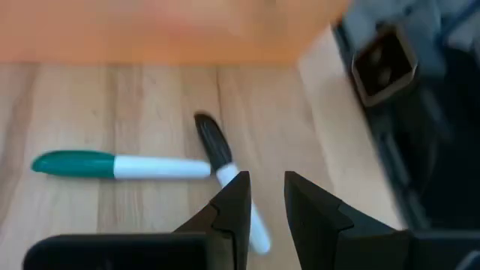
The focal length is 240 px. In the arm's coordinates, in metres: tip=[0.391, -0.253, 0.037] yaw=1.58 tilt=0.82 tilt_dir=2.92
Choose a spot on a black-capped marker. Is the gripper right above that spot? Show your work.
Black-capped marker: at (215, 144)
Where the gripper would land: (243, 197)
Gap right in the picture ≈ -0.020 m
Gap up in the picture ≈ 0.027 m
Picture right, in the arm's axes = (cos(yaw), sin(yaw)) = (cos(1.58), sin(1.58)) = (-0.009, 1.000)
Picture up, in the arm's axes = (-sin(yaw), cos(yaw)) = (-1.000, -0.009)
Move = gap right * picture right + gap up * picture up = -0.020 * (-0.009, 1.000) + 0.027 * (-1.000, -0.009) = (-0.027, -0.020) m
Goal = tip + move = (0.391, -0.253) + (-0.027, -0.020) = (0.364, -0.273) m
Distance to move = sqrt((-0.027)^2 + (-0.020)^2) = 0.034 m
Lined up (within 0.02 m)? 0.034 >= 0.02, so no
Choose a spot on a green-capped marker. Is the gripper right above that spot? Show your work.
Green-capped marker: at (120, 165)
Where the gripper would land: (243, 197)
Gap right in the picture ≈ -0.069 m
Gap up in the picture ≈ 0.011 m
Picture right, in the arm's axes = (cos(yaw), sin(yaw)) = (cos(1.58), sin(1.58)) = (-0.009, 1.000)
Picture up, in the arm's axes = (-sin(yaw), cos(yaw)) = (-1.000, -0.009)
Move = gap right * picture right + gap up * picture up = -0.069 * (-0.009, 1.000) + 0.011 * (-1.000, -0.009) = (-0.010, -0.069) m
Goal = tip + move = (0.391, -0.253) + (-0.010, -0.069) = (0.381, -0.322) m
Distance to move = sqrt((-0.010)^2 + (-0.069)^2) = 0.070 m
Lined up (within 0.02 m)? 0.070 >= 0.02, so no
